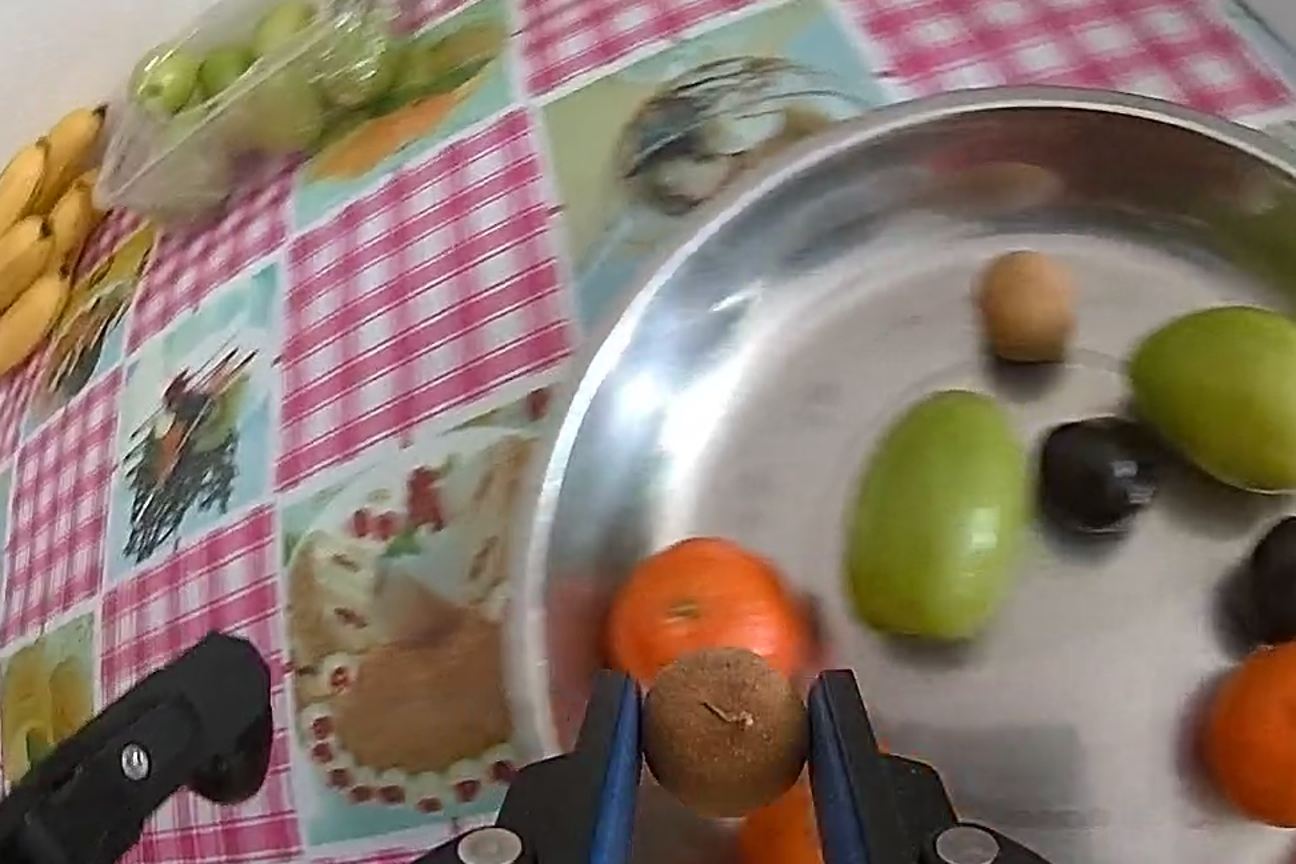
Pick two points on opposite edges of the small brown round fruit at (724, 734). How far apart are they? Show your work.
Actual size ~ 2.6 cm
Opposite edges: (724, 647), (724, 819)
Size in the image = 819 - 647 = 172 px
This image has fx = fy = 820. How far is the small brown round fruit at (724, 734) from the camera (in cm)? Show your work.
Depth = focal length * actual size / size in the image = 820 * 2.6 / 172 = 12.4 cm
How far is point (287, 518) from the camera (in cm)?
25.5
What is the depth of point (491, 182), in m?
0.280
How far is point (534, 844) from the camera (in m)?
0.081
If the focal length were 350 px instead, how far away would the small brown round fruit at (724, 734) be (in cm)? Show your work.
Depth = focal length * actual size / size in the image = 350 * 2.6 / 172 = 5.3 cm
